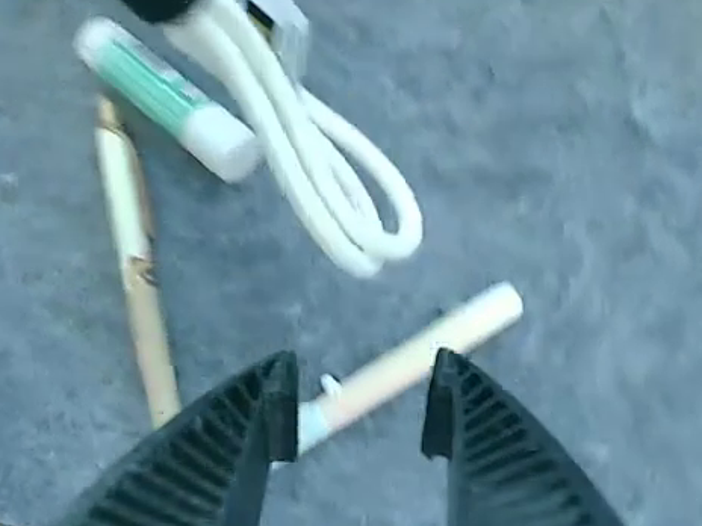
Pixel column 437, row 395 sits 12 centimeters from the camera.
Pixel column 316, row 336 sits 23 centimeters from the camera.
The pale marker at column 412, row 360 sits 21 centimeters from the camera.
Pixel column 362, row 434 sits 22 centimeters from the camera.
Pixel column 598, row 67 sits 22 centimeters from the camera.
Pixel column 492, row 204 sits 22 centimeters from the camera.
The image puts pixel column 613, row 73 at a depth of 22 centimeters.
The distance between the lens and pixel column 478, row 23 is 23 centimeters.
